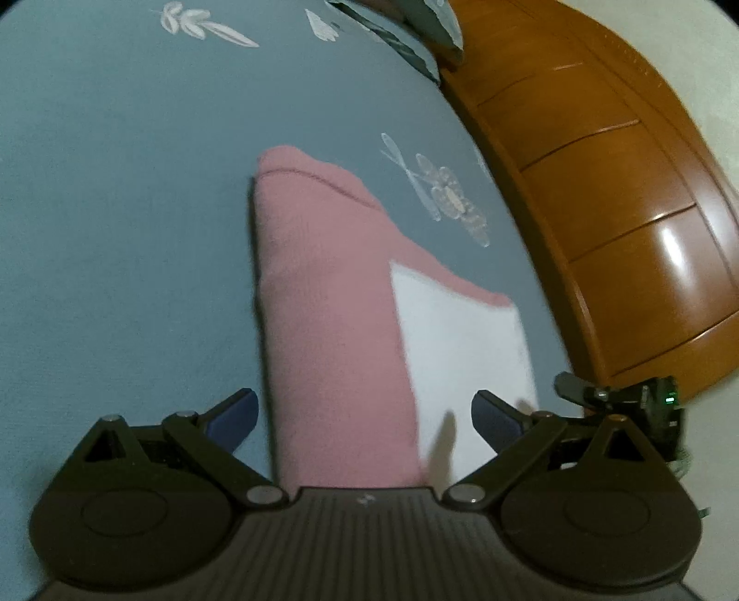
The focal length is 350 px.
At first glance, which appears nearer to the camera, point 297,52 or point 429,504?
point 429,504

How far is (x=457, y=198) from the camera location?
1.602 ft

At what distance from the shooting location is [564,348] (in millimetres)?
635

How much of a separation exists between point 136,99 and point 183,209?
9.5 cm

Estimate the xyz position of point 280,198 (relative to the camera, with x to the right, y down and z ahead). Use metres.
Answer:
(-0.044, -0.058, 0.167)

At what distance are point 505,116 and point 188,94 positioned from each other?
2.800ft

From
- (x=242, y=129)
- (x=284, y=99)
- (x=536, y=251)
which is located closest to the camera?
(x=242, y=129)

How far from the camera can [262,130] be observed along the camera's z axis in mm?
225

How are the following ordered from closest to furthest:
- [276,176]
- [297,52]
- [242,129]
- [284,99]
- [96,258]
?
[96,258], [276,176], [242,129], [284,99], [297,52]

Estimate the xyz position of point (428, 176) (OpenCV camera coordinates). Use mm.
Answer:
(87, -186, 442)

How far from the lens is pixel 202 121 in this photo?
0.607 feet

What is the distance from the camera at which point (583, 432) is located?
8.0 cm

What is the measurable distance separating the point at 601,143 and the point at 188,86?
0.852 meters

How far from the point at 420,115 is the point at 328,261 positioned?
554 mm

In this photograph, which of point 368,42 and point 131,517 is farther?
point 368,42

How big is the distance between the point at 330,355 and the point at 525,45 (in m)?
1.147

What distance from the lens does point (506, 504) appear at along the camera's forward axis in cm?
5.5

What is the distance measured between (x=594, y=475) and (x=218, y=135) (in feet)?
0.826

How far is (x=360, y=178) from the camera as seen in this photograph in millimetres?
299

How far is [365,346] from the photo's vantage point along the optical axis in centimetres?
14.3

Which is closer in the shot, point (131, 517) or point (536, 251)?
point (131, 517)

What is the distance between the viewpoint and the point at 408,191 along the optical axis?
366 millimetres

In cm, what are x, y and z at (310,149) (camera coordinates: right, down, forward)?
(-4.6, -13.5, 25.9)
